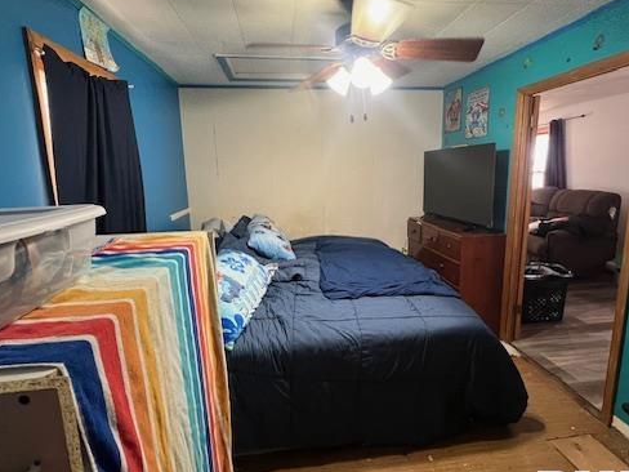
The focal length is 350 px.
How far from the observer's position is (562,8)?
188 centimetres

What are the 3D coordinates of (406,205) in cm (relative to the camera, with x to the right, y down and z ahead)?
(109, -36, 405)

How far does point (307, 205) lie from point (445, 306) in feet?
7.70

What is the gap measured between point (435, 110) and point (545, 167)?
2.65 metres

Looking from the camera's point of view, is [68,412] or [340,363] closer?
[68,412]

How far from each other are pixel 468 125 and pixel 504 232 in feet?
3.82

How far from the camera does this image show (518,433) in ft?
6.11

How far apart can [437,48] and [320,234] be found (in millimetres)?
2510

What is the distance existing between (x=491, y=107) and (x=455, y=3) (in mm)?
1398

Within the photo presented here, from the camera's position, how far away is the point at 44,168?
5.06 ft

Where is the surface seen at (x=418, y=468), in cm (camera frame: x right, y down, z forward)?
(50, 110, 168)

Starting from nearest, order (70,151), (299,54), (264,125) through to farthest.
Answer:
(70,151) → (299,54) → (264,125)

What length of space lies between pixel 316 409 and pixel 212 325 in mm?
867

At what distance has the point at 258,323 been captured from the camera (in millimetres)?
1774

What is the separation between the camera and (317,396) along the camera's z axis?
1.68 meters

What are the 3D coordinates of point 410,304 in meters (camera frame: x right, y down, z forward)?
(0.53, 0.37, 1.90)

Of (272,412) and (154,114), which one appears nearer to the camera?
(272,412)

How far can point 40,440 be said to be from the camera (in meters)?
0.41

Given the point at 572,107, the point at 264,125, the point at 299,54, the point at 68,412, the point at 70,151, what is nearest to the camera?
the point at 68,412

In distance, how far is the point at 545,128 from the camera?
5.25 m

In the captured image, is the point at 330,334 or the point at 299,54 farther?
the point at 299,54

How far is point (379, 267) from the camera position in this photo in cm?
246

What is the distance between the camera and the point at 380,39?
71.4 inches
